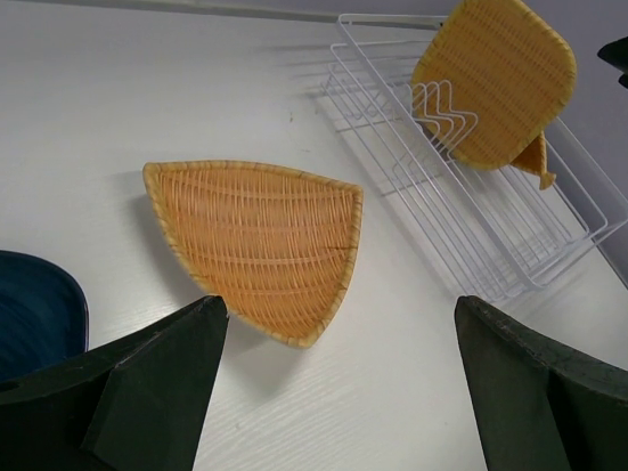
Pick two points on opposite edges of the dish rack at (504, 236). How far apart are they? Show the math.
Real size ≈ 54.7 cm
Edge pixels: (351, 14), (563, 271)
Size in pixels = √((563 - 351)² + (271 - 14)²) = 333 px
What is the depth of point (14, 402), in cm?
6.2
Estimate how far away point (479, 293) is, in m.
0.572
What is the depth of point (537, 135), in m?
0.566
